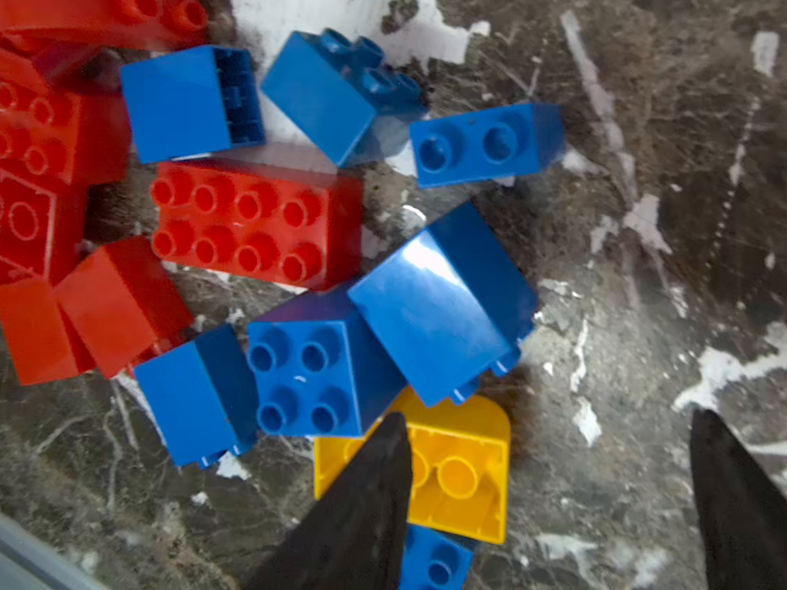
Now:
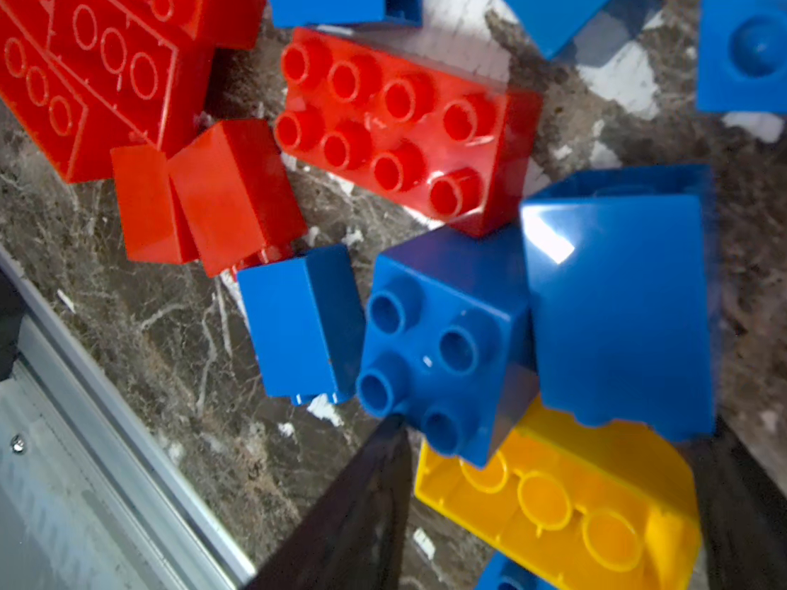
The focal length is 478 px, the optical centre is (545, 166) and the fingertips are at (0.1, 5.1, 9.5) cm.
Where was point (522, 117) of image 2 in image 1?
[349, 198]
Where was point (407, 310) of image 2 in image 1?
[277, 350]
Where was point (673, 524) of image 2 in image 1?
[500, 450]
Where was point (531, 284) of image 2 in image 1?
[359, 302]
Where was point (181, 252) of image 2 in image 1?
[76, 365]
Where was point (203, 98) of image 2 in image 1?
[82, 228]
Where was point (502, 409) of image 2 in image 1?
[361, 390]
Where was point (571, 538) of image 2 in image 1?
[432, 487]
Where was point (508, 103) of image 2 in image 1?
[331, 193]
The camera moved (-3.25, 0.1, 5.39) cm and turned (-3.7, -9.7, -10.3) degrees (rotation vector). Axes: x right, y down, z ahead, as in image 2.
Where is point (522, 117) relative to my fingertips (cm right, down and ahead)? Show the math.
Same point in image 1: (349, 198)
Lens distortion: small
Corrected for the turn = (349, 198) rotated by (3.7, 9.7, 10.3) degrees = (438, 140)
Parallax in x = 438 - 522 = -84 px
Pixels from centre = 438 - 545 = -107 px
Depth = (focal length * move right - pixels from centre * move ahead) / parallax = (478 * (-3.25) - (-107) * 5.39) / (-84) = (-1553.5 - (-576.73)) / (-84) = -976.77 / (-84) = 11.6 cm
Right of the camera = (x - centre x) * depth / focal length = (522 - 545) * 11.6 / 478 = -0.6 cm
Down from the camera = (y - centre y) * depth / focal length = (117 - 166) * 11.6 / 478 = -1.2 cm
From the fingertips = (right, down, depth) - fingertips = (-0.6, -1.2, 11.6) - (0.1, 5.1, 9.5) = (-0.7, -6.3, 2.1) cm
Between the fingers? no
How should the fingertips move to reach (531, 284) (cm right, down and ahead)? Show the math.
Same point in image 1: (359, 302)
Lens distortion: small
Corrected for the turn = (359, 302) rotated by (3.7, 9.7, 10.3) degrees = (432, 237)
Parallax in x = 432 - 531 = -99 px
Pixels from centre = 432 - 545 = -113 px
Depth = (focal length * move right - pixels from centre * move ahead) / parallax = (478 * (-3.25) - (-113) * 5.39) / (-99) = (-1553.5 - (-609.07)) / (-99) = -944.43 / (-99) = 9.5 cm
Right of the camera = (x - centre x) * depth / focal length = (531 - 545) * 9.5 / 478 = -0.3 cm
Down from the camera = (y - centre y) * depth / focal length = (284 - 166) * 9.5 / 478 = 2.3 cm
From the fingertips = (right, down, depth) - fingertips = (-0.3, 2.3, 9.5) - (0.1, 5.1, 9.5) = (-0.4, -2.8, 0.0) cm
Between the fingers? no
